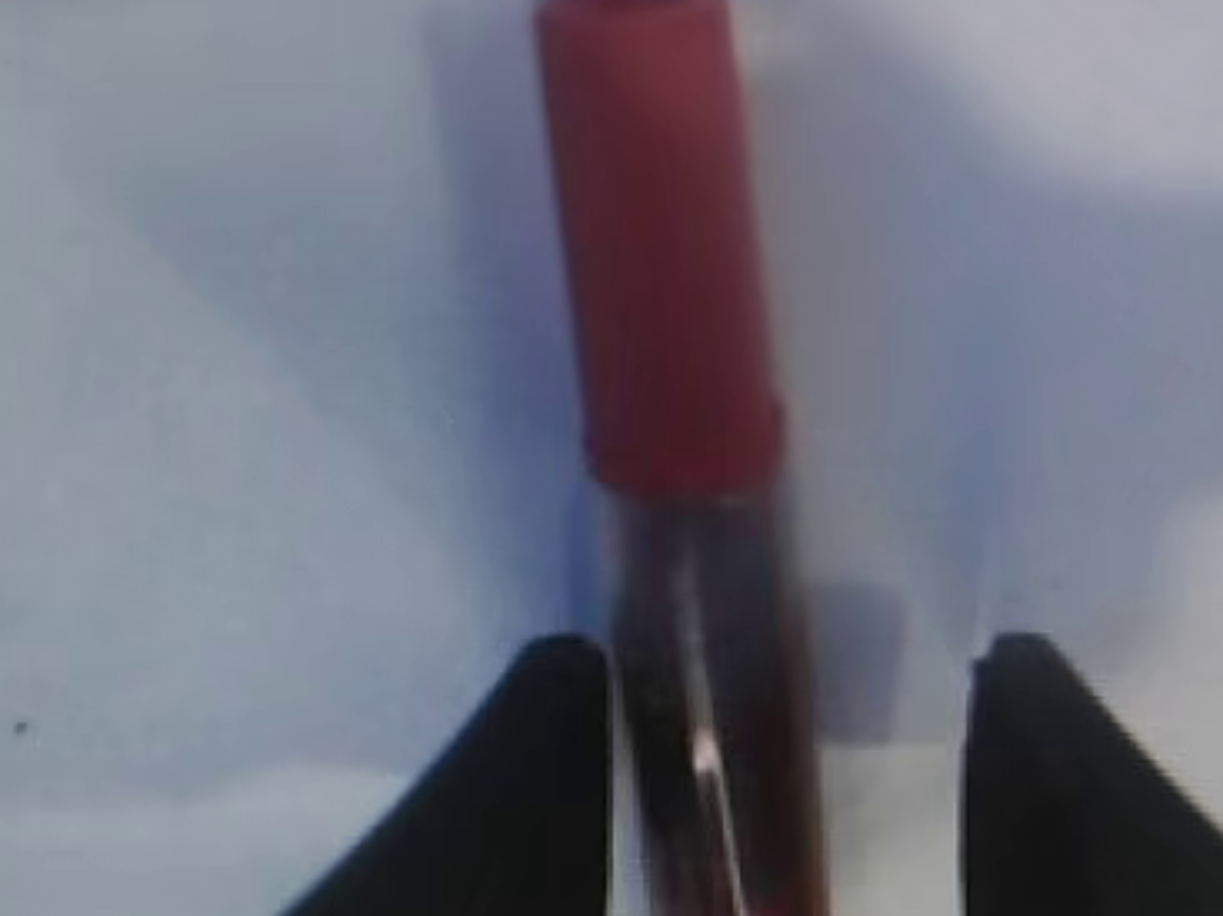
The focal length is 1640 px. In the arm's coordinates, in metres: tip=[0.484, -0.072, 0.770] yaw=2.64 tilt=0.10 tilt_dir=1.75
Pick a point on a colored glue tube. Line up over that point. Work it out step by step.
Colored glue tube: at (698, 577)
Spot straight below the gripper: (792, 754)
Gap right in the picture ≈ -0.007 m
Gap up in the picture ≈ 0.018 m
Picture right, in the arm's axes = (cos(yaw), sin(yaw)) = (cos(2.64), sin(2.64)) = (-0.877, 0.481)
Picture up, in the arm's axes = (-sin(yaw), cos(yaw)) = (-0.481, -0.877)
Move = gap right × picture right + gap up × picture up = -0.007 × (-0.877, 0.481) + 0.018 × (-0.481, -0.877) = (-0.003, -0.019) m
New position = tip + move = (0.484, -0.072) + (-0.003, -0.019) = (0.481, -0.091) m
Distance to move = √((-0.003)² + (-0.019)²) = 0.019 m
Lined up to begin with (within 0.02 m)? 0.019 < 0.02, so yes
